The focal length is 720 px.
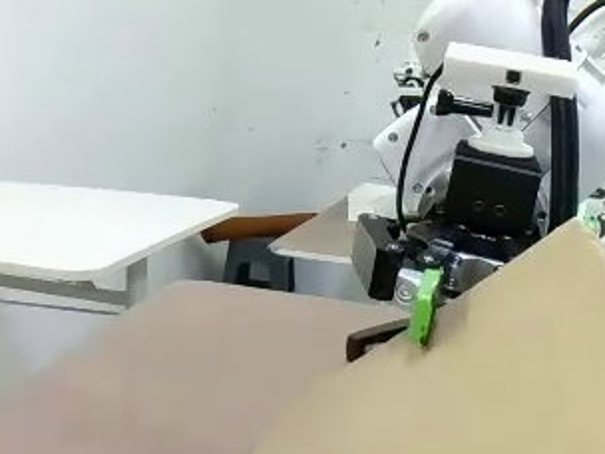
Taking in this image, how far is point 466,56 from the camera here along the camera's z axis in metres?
0.397

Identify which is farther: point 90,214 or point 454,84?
point 90,214

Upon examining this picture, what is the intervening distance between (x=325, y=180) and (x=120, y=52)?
1.227 m

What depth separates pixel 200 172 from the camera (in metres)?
3.196

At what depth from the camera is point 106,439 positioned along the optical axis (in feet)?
1.624

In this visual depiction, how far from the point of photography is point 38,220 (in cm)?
117.8

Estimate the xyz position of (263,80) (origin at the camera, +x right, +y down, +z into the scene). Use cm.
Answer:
(-18.7, -67.1, 328.3)

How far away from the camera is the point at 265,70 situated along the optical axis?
3.271 meters

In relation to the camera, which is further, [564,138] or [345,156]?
[345,156]

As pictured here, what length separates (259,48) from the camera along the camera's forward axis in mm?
3260

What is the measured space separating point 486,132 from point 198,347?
0.371 metres

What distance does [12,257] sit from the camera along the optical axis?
951 mm

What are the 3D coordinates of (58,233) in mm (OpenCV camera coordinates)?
(-384, 3, 1096)

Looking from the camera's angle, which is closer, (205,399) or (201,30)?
(205,399)

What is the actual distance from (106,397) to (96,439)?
0.070 m

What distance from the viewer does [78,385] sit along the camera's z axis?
0.580 metres

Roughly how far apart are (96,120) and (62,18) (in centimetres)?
39.4

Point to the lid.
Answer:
(528, 437)
